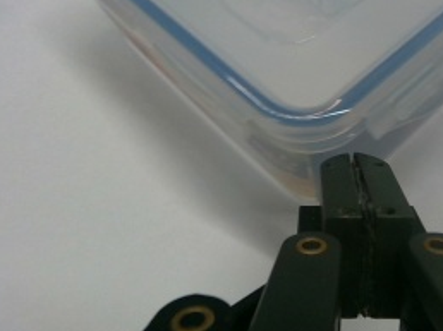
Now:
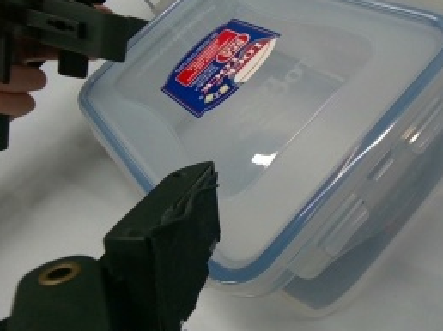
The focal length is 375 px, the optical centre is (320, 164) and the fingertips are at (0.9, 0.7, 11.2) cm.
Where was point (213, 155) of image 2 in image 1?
out of view
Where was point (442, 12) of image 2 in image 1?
out of view
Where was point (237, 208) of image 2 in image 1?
[301, 55]
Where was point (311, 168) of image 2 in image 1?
[388, 27]
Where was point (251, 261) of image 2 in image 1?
[324, 107]
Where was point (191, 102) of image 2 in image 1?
out of view
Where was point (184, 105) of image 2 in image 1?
out of view
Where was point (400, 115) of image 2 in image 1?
out of view
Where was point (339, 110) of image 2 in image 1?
out of view
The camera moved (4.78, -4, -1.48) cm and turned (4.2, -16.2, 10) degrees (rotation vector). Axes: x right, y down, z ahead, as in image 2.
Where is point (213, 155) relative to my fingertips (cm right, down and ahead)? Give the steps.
Same point in image 1: out of view, so can't triangulate
Estimated depth: about 14.1 cm
Right of the camera = (x - centre x) * depth / focal length = (213 - 320) * 14.1 / 375 = -4.0 cm
Down from the camera = (y - centre y) * depth / focal length = (155 - 164) * 14.1 / 375 = -0.3 cm
Offset = (right, down, depth) - fingertips = (-4.0, -0.3, 14.1) - (0.9, 0.7, 11.2) = (-4.9, -1.0, 2.9) cm
Is that point where the fingertips would close? no
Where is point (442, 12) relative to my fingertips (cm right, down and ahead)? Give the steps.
Same point in image 1: out of view, so can't triangulate
Estimated depth: about 13.4 cm
Right of the camera = (x - centre x) * depth / focal length = (442 - 320) * 13.4 / 375 = 4.4 cm
Down from the camera = (y - centre y) * depth / focal length = (12 - 164) * 13.4 / 375 = -5.4 cm
Offset = (right, down, depth) - fingertips = (4.4, -5.4, 13.4) - (0.9, 0.7, 11.2) = (3.5, -6.1, 2.2) cm
Is that point where the fingertips would close? no
